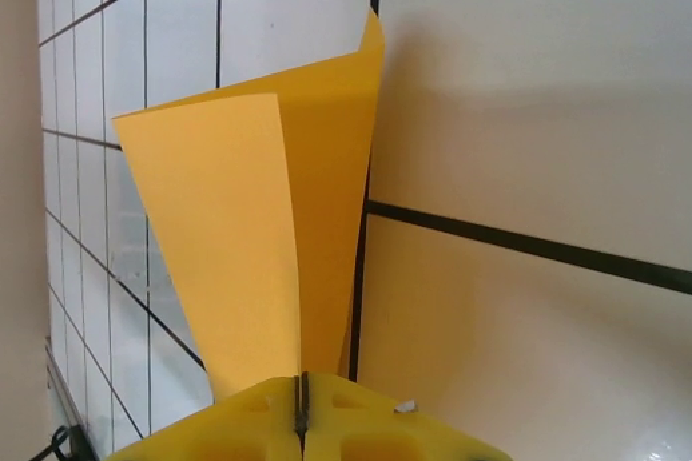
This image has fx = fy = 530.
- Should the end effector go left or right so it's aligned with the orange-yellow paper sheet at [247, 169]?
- left
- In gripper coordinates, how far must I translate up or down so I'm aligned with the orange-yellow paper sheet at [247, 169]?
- up 25 millimetres
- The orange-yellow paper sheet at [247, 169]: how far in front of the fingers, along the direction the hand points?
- about 50 millimetres
